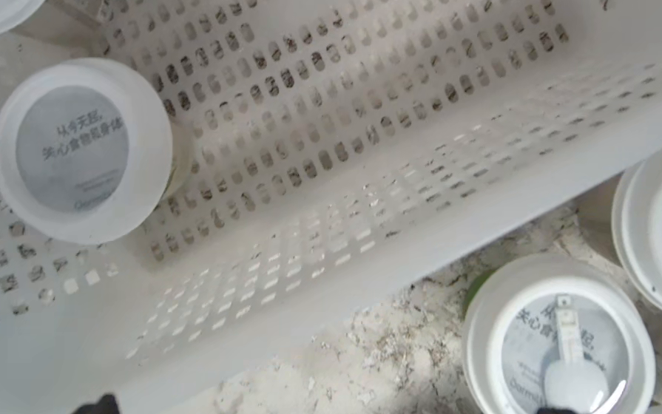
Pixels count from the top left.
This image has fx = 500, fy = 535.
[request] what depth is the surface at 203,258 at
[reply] about 26.8 cm
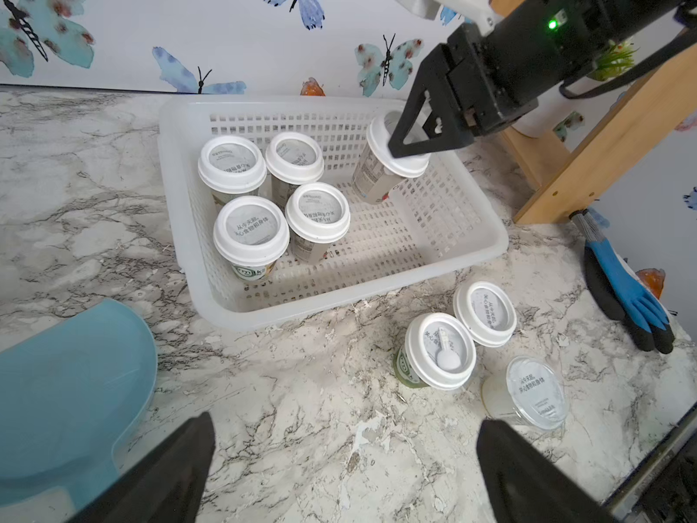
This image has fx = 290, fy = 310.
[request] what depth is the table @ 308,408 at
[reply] about 29.2 cm
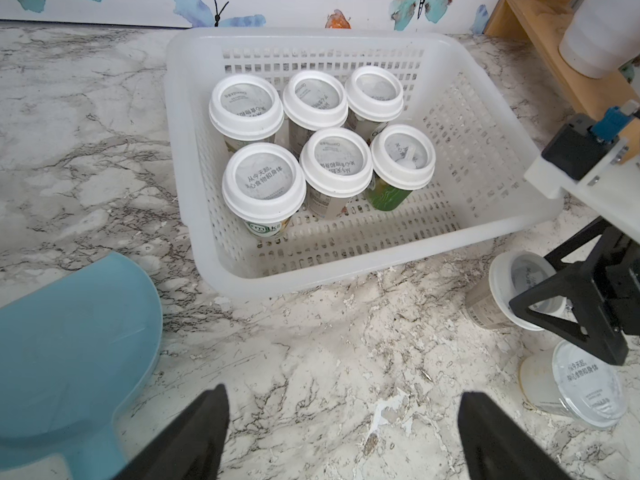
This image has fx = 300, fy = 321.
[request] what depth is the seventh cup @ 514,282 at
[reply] about 26.6 cm
